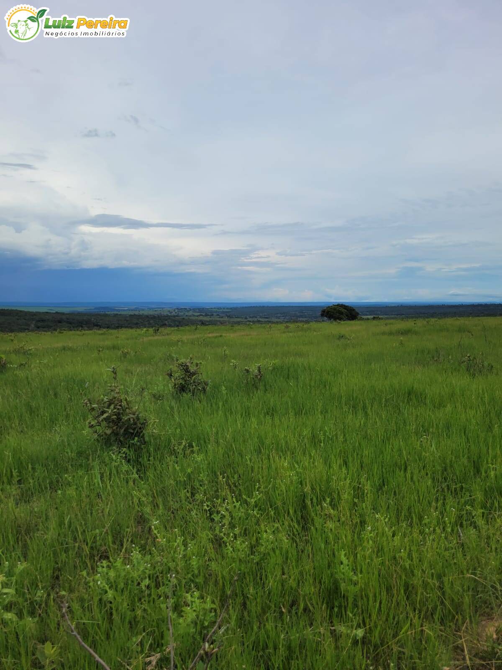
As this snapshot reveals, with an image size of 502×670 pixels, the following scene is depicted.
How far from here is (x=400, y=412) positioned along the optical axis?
539 cm

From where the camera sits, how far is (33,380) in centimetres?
814

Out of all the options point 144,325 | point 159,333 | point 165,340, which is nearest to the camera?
point 165,340

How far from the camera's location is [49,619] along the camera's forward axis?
2158 mm

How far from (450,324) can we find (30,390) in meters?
20.7

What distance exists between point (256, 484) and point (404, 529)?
4.04 ft

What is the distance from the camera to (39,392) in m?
7.16

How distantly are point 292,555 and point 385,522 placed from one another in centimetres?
80

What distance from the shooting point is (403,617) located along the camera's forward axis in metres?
2.14

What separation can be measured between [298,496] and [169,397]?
3798 mm

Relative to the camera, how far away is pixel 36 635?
2094mm

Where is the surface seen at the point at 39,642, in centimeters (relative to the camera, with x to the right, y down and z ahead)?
(-120, 175, 209)

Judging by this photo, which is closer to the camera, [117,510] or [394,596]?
[394,596]

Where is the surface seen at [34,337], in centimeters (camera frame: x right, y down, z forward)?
(-1504, 16, 2547)

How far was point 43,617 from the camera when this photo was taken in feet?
7.24

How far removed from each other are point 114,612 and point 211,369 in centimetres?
702

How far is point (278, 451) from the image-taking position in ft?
13.6

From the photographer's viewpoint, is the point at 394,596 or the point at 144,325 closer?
the point at 394,596

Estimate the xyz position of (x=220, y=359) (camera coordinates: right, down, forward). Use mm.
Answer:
(-932, 742, 11141)

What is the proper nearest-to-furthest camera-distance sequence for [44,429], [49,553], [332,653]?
[332,653], [49,553], [44,429]

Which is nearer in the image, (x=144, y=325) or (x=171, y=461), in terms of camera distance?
(x=171, y=461)

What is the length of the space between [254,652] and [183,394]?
15.8ft

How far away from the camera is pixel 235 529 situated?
270cm
